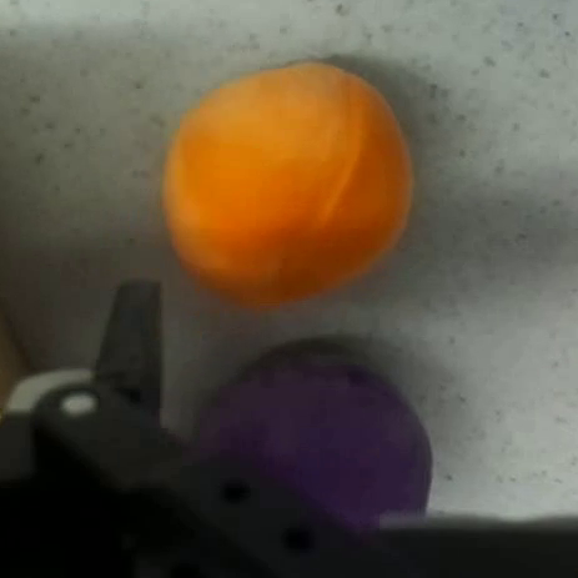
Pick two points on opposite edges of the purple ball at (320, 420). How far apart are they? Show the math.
Actual size: about 5.9 cm
Edge pixels: (232, 377), (432, 476)
Apparent size = sqrt((432 - 232)^2 + (476 - 377)^2) = 223 px
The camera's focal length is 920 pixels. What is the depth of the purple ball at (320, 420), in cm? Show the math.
Distance from the camera = focal length * actual size / apparent size = 920 * 5.9 / 223 = 24.3 cm
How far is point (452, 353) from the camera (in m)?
0.265
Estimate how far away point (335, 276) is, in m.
0.199
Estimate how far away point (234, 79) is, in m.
0.219
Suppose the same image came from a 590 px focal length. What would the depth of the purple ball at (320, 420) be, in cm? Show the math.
Distance from the camera = focal length * actual size / apparent size = 590 * 5.9 / 223 = 15.6 cm
